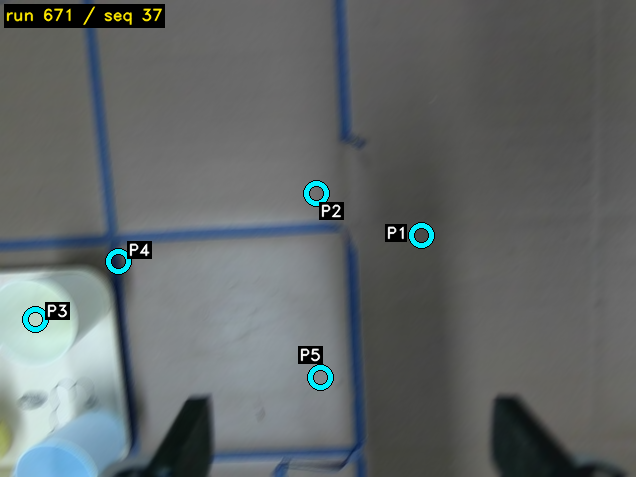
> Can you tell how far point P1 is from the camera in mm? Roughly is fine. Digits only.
457
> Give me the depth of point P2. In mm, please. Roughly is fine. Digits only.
455
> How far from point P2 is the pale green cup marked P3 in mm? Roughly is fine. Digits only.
295
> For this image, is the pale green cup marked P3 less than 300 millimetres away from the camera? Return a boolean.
False
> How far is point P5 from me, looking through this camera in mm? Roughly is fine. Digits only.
477
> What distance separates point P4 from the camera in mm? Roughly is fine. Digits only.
470
